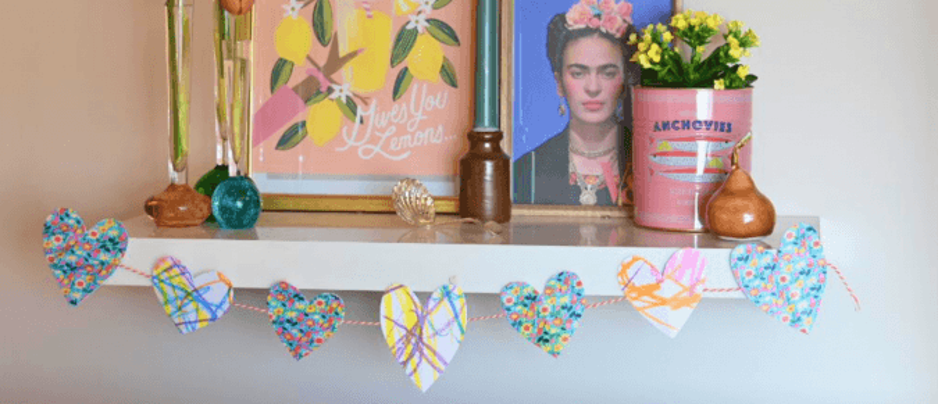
length (the wooden pear figurine located at (739,206)) (metres) = 0.1
measured depth of the pink tin can planter located at (684,152) (metres) = 1.7
the confetti-patterned heart located at (784,276) z-depth (metres) = 1.6
max dimension of the yellow flower bouquet located at (696,43) (metres) = 0.1
the glass vase located at (239,124) size along longest axis (metres) = 0.2
